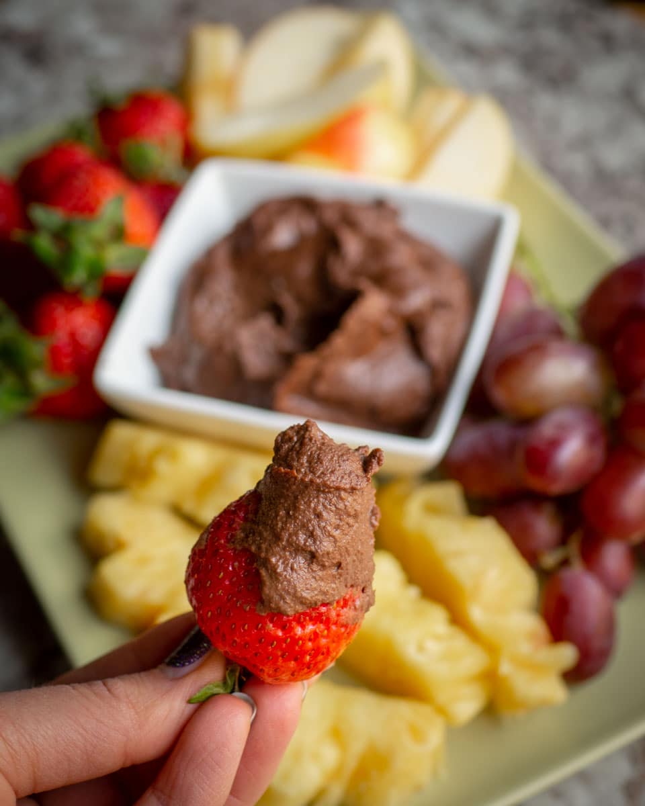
[INFO] gripper opening for the red grape at pixel (545, 376): 1.7 cm
[INFO] physical length of the pineapple chunk at pixel (480, 593): 6.5 cm
[INFO] required jaw opening for the chocolate dip swirl at pixel (321, 315): 7.7 cm
[INFO] distance the pear slice at pixel (283, 119) to the white square bowl at pixel (213, 220): 4.2 cm
